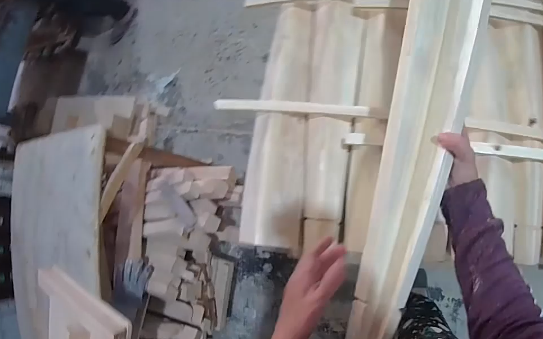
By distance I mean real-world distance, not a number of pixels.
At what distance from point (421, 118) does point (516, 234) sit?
1.163ft

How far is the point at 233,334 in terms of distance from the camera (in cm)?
137.6

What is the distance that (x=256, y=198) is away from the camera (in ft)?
2.24

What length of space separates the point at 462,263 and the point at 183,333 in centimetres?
82.2

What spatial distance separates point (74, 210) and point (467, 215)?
2.587ft

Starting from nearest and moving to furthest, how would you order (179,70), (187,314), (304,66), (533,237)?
(533,237), (304,66), (187,314), (179,70)

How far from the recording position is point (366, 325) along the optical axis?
0.40 metres

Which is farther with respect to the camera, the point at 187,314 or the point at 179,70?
the point at 179,70

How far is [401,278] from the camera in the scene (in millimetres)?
389

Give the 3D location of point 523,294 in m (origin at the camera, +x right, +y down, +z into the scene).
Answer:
(0.277, 0.138, 0.293)

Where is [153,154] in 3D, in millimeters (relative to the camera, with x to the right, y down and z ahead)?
(-355, -49, 995)

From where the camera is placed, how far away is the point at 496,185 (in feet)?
1.78

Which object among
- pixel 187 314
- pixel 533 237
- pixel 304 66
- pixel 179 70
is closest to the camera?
pixel 533 237

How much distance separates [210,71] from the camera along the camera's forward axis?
1.57m

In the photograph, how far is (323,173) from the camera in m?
0.66

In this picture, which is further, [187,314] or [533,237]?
[187,314]

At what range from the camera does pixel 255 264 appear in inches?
54.69

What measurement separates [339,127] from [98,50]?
1.80m

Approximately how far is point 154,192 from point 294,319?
0.77 m

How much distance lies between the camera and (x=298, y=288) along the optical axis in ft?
1.28

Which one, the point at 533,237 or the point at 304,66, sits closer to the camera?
the point at 533,237

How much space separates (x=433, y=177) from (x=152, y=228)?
817mm

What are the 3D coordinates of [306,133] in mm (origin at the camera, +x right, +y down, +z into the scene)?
(70, -74, 705)
